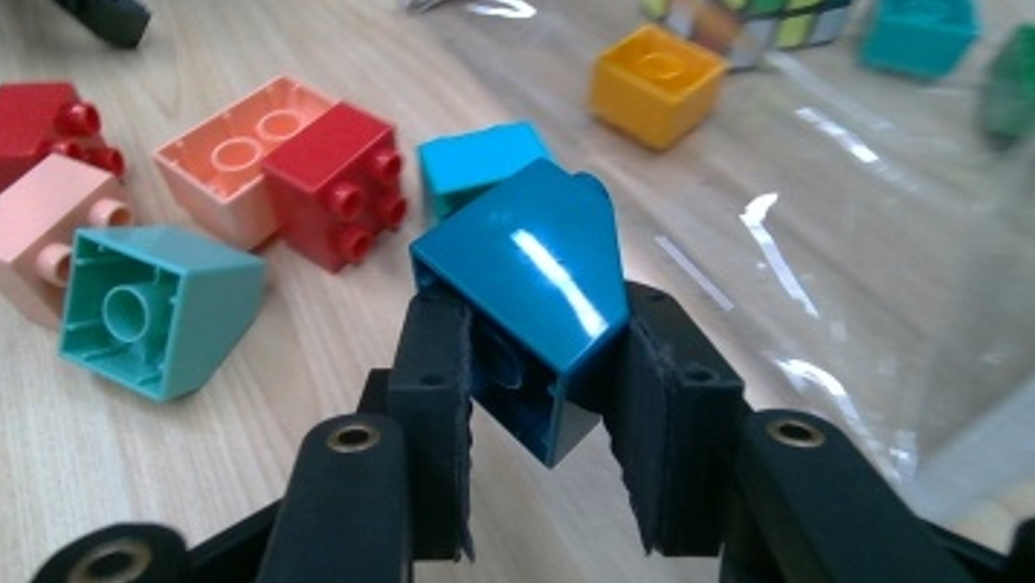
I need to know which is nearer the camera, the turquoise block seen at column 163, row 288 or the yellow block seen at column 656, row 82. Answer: turquoise block
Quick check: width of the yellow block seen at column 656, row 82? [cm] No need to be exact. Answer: 4
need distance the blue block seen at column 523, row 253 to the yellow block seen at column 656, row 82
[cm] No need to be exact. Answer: 13
